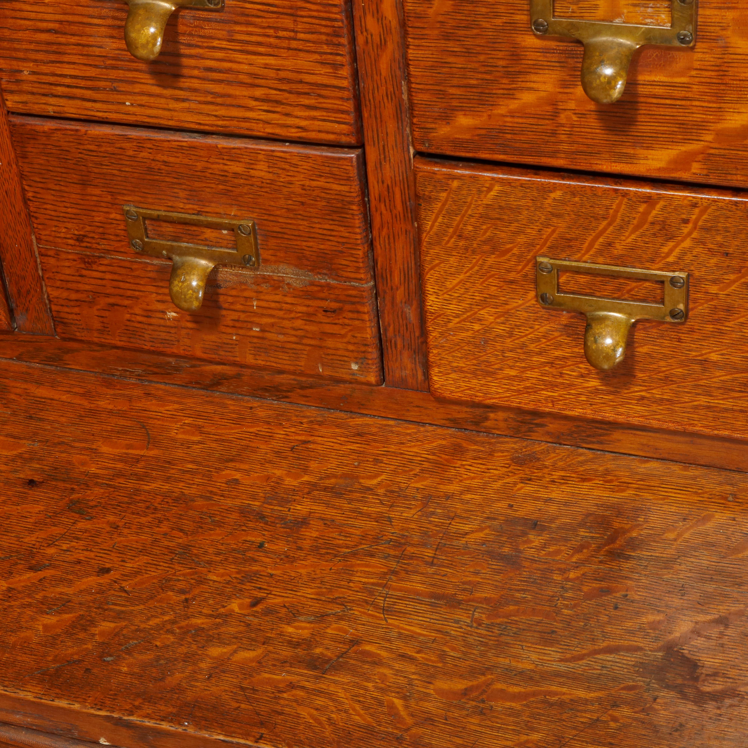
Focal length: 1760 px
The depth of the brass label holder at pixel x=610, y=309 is 0.79 meters.
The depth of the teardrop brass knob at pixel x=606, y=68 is 0.72 meters.
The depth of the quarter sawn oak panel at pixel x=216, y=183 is 0.84 meters.
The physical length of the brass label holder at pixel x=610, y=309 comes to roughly 0.07 meters.
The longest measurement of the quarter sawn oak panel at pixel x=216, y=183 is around 0.18 meters.
